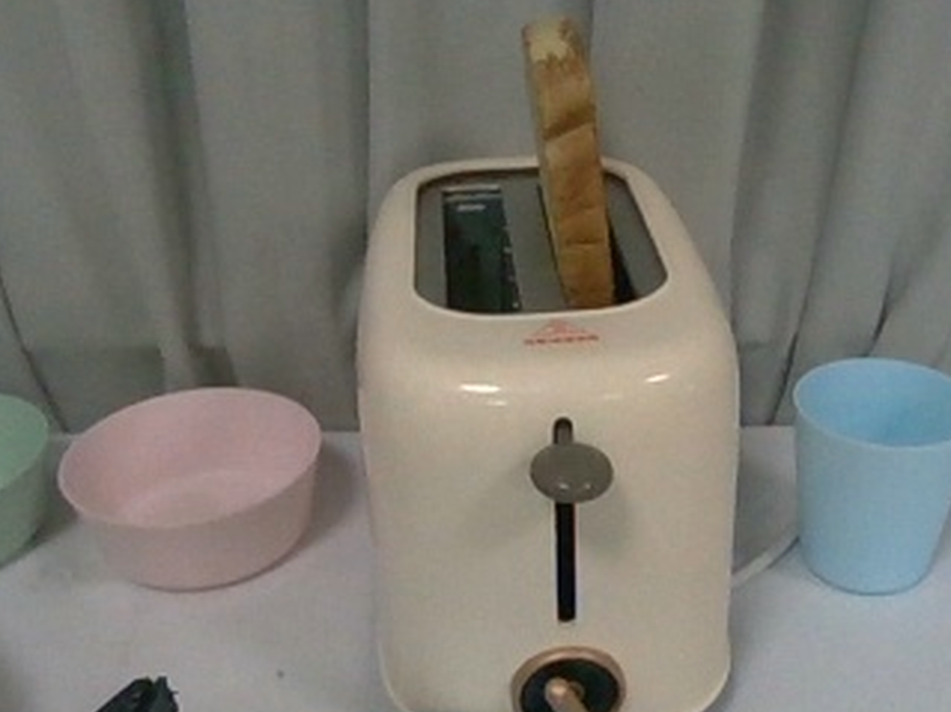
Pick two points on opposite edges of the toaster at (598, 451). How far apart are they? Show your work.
Real span ≈ 12.3 cm
Opposite edges: (365, 451), (737, 451)
Span in pixels = 737 - 365 = 372 px
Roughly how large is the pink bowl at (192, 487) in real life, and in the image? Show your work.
Real span ≈ 11.1 cm
Opposite edges: (61, 488), (311, 488)
Span in pixels = 311 - 61 = 250 px
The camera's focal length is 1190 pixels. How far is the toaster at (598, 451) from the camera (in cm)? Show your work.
Depth = focal length · real span / span in pixels = 1190 · 12.3 / 372 = 39.3 cm
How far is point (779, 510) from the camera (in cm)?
57.4
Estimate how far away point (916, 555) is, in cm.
51.0
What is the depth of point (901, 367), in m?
0.533
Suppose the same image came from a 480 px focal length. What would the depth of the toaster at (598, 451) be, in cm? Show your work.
Depth = focal length · real span / span in pixels = 480 · 12.3 / 372 = 15.9 cm
